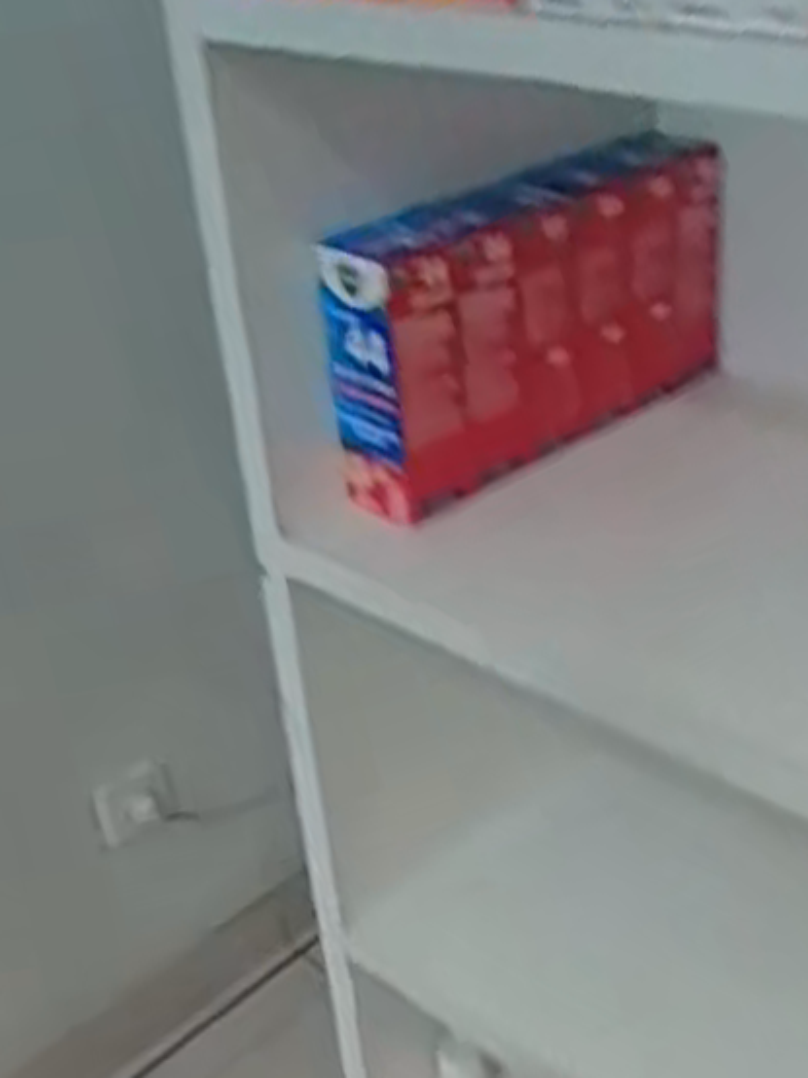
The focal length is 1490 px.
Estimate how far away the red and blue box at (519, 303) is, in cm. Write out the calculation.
Opposite edges: (329, 392), (719, 262)
True span ≈ 18.2 cm
Span in the image = sqrt((719 - 329)^2 + (392 - 262)^2) = 411 px
Depth = focal length * true span / span in the image = 1490 * 18.2 / 411 = 66.0 cm
